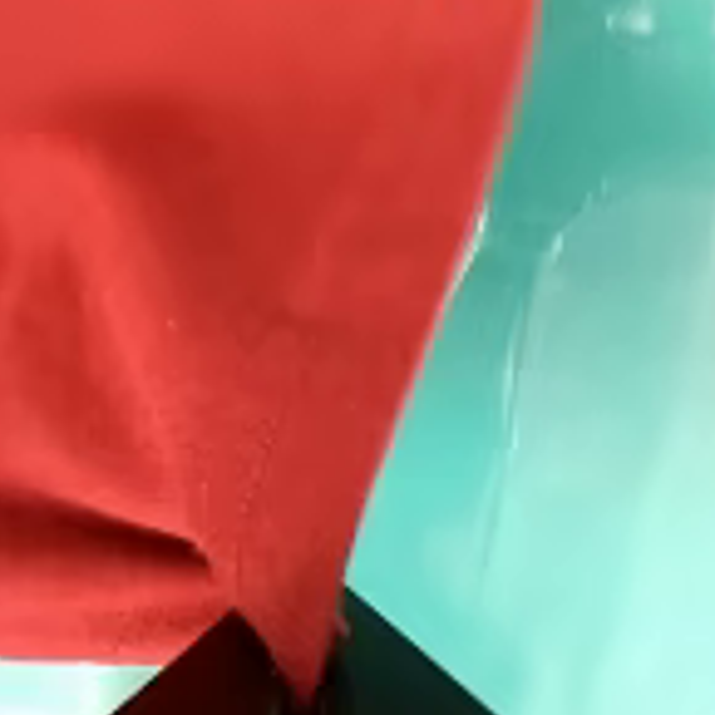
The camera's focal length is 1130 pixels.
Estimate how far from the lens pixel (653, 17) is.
9.0 in

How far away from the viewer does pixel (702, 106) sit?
9.3 in

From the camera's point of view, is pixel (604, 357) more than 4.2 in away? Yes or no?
yes

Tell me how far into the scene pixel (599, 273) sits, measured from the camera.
10.0 in

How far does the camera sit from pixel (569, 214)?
9.7 in

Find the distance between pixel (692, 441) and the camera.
10.6 in

